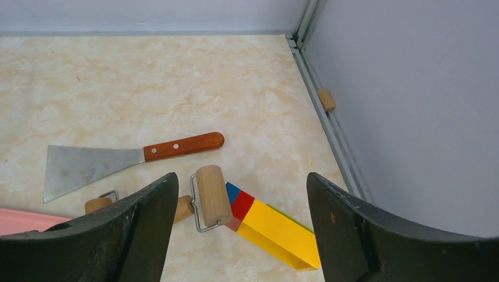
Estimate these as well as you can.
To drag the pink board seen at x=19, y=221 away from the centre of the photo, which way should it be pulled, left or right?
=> left
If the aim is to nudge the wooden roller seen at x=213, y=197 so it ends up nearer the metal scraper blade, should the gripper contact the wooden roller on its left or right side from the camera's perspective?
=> right
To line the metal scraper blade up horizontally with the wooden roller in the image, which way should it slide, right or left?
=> right
